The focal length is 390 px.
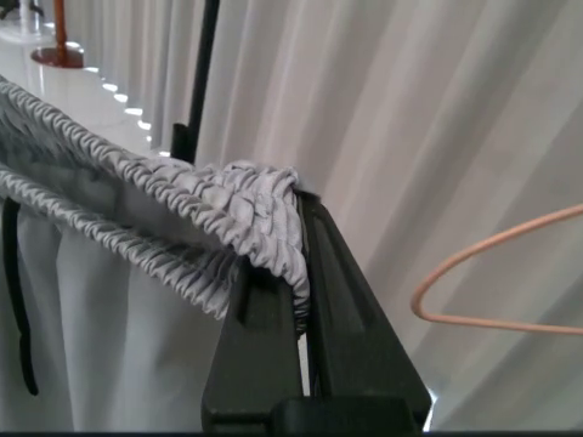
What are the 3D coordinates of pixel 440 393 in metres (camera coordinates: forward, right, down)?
(1.178, 0.428, 0.508)

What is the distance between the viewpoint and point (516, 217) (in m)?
0.949

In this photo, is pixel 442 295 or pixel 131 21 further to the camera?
pixel 131 21

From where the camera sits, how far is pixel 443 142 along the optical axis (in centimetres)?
103.9

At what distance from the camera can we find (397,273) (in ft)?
4.044

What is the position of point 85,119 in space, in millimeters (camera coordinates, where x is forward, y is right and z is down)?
(2087, -1139, -549)

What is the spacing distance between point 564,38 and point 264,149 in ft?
3.290

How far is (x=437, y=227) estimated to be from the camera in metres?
1.117

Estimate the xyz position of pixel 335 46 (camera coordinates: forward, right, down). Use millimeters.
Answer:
(1196, 131, -515)

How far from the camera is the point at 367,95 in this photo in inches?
47.64

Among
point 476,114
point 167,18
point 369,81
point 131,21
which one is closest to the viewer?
point 476,114

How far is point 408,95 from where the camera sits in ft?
3.586

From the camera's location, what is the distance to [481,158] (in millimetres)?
998

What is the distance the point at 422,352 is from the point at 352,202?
501mm

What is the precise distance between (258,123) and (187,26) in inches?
22.35

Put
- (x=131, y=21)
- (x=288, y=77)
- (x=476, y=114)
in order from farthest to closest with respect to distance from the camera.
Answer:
1. (x=131, y=21)
2. (x=288, y=77)
3. (x=476, y=114)

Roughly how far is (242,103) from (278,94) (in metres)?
0.170

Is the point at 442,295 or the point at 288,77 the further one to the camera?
the point at 288,77

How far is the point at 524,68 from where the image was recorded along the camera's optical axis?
2.930ft

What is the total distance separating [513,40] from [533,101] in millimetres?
138

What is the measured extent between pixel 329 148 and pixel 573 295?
2.534 ft

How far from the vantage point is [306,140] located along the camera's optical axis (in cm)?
135.3
